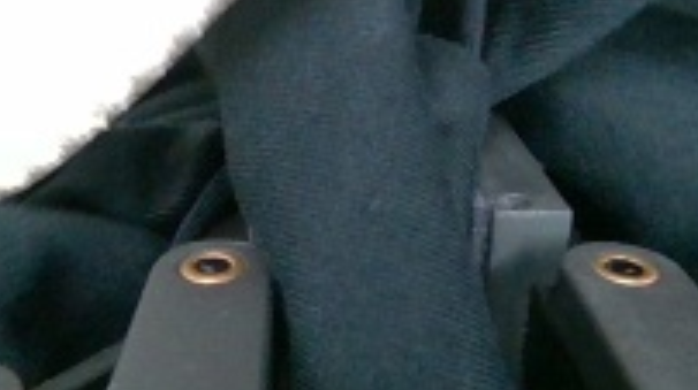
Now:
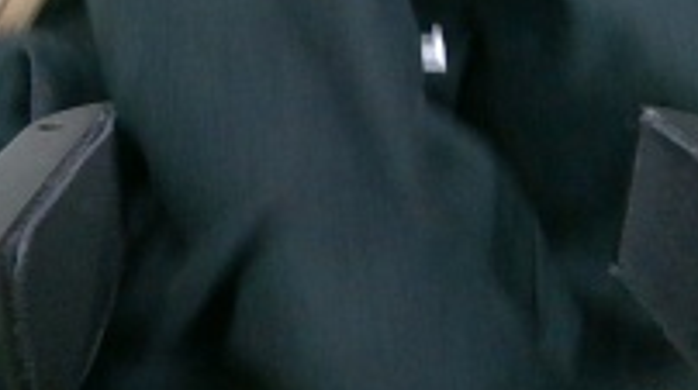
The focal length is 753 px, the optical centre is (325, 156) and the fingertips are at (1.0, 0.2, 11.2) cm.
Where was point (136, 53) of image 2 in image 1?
[290, 173]
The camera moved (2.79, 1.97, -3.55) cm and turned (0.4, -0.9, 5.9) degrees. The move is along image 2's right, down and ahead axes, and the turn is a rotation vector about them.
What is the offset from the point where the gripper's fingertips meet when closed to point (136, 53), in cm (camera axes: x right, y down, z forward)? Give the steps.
In image 1: (290, 173)
Lens distortion: small
With the camera's turn undone = (290, 173) rotated by (-0.4, 0.9, -5.9) degrees = (304, 181)
Shift in x = 304 - 136 = 168 px
Pixels from centre = 304 - 325 = -21 px
Depth = (focal length * move right - pixels from centre * move ahead) / shift = (753 * 2.79 - (-21) * (-3.55)) / 168 = (2100.87 - 74.55) / 168 = 2026.32 / 168 = 12.1 cm
Right of the camera = (x - centre x) * depth / focal length = (136 - 325) * 12.1 / 753 = -3.0 cm
Down from the camera = (y - centre y) * depth / focal length = (53 - 156) * 12.1 / 753 = -1.7 cm
From the fingertips = (right, down, depth) - fingertips = (-3.0, -1.7, 12.1) - (1.0, 0.2, 11.2) = (-4.0, -1.9, 0.9) cm
Is that point where the fingertips would close? maybe
